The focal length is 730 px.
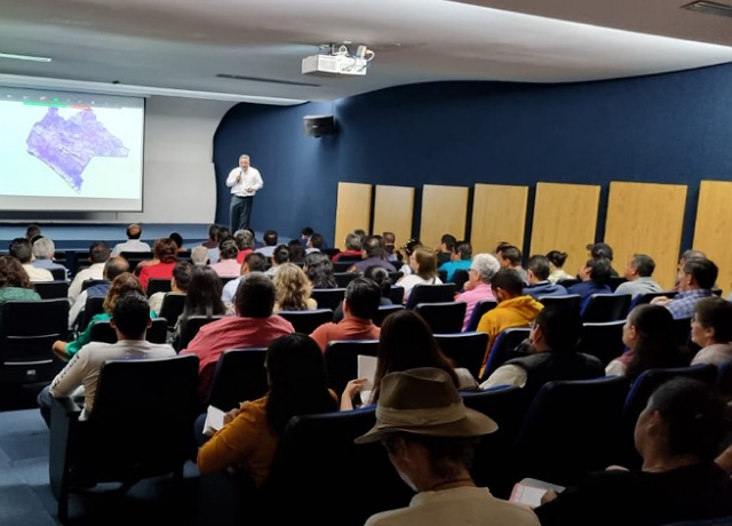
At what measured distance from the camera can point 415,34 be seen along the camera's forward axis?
6.66 m

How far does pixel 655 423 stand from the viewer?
6.14 ft

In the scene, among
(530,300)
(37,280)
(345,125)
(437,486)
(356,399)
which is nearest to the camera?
(437,486)

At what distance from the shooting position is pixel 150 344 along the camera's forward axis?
3188 millimetres

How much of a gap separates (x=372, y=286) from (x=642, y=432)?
6.30 feet

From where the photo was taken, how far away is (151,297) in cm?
510

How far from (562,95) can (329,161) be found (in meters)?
5.41

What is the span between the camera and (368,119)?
12727 millimetres

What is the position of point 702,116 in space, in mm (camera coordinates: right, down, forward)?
(3534, -1542, 7680)

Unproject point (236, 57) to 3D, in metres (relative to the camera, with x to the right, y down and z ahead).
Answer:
(-1.56, -2.46, 8.78)

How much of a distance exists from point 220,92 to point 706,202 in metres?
8.71

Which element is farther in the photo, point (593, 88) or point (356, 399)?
point (593, 88)

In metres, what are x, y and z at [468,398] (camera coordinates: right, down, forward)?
(0.36, 0.47, 2.56)

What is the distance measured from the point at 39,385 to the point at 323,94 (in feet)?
29.2

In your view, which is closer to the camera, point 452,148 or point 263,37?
point 263,37

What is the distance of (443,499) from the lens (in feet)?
4.56

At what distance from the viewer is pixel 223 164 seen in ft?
52.0

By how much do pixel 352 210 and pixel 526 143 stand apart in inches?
147

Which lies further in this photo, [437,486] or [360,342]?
[360,342]

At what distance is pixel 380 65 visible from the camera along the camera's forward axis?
896cm

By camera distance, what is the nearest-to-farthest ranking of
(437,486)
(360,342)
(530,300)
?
1. (437,486)
2. (360,342)
3. (530,300)

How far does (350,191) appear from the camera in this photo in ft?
41.9

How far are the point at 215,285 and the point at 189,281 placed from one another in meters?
0.21
